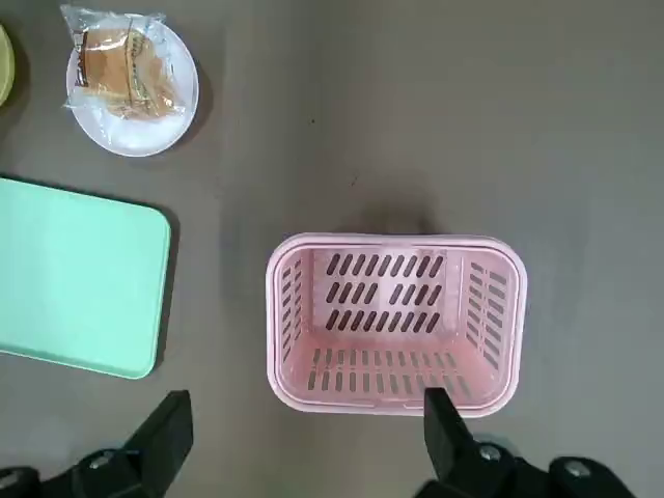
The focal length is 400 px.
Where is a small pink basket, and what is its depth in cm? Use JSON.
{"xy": [286, 312], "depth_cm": 48.2}
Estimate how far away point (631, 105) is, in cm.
52.3
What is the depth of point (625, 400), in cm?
58.2
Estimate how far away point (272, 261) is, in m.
0.43
